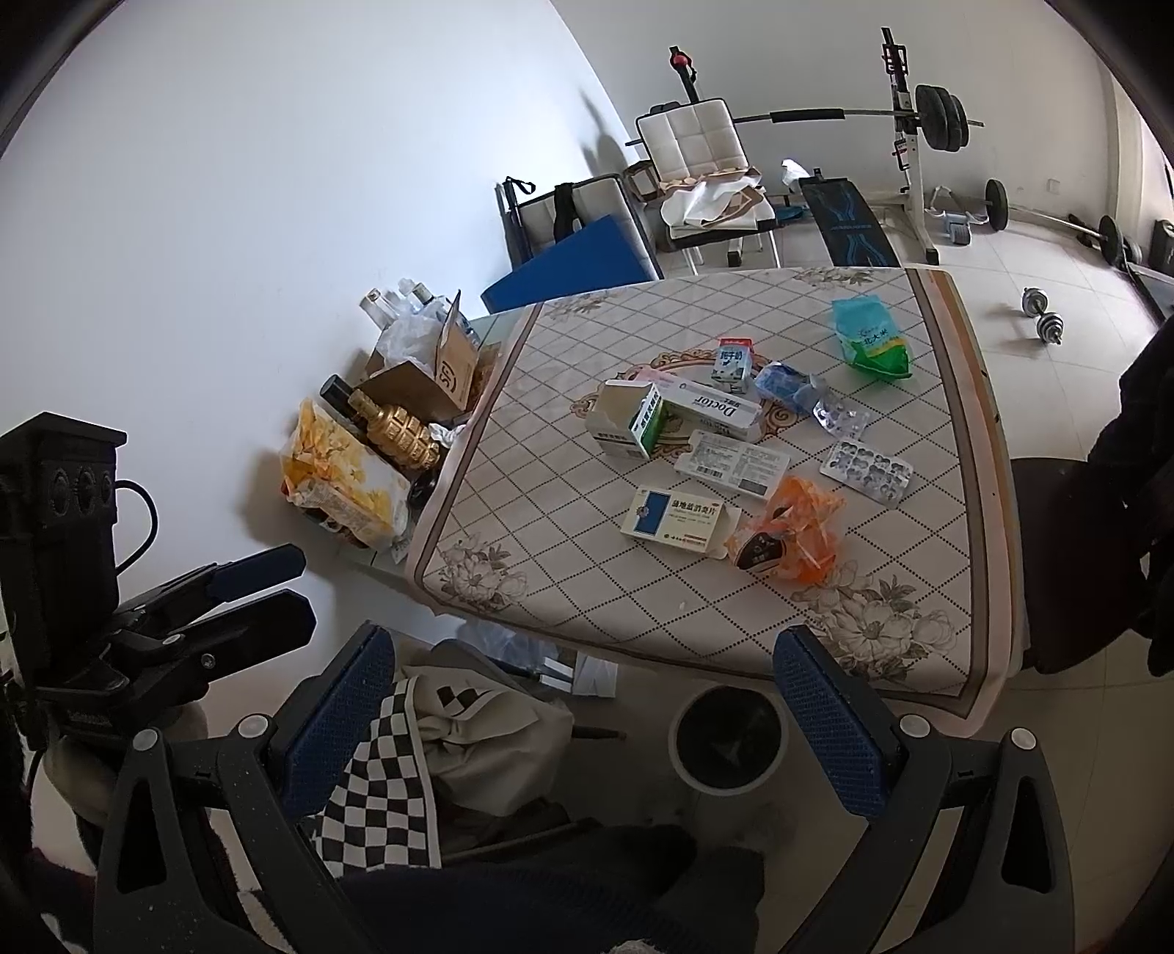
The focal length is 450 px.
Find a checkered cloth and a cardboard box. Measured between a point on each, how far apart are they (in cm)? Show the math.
Checkered cloth: at (376, 820), depth ≈ 57.0 cm
Cardboard box: at (625, 419), depth ≈ 57.7 cm
Gap in the image plane ≈ 77.2 cm
Depth gap = 57.7 - 57.0 = 0.7 cm
Distance = sqrt(gap in the image plane^2 + depth gap^2) = sqrt(77.2^2 + 0.7^2) = 77.2 cm
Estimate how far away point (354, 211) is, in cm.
78.8
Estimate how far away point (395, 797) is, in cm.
63.2
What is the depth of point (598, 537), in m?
0.592
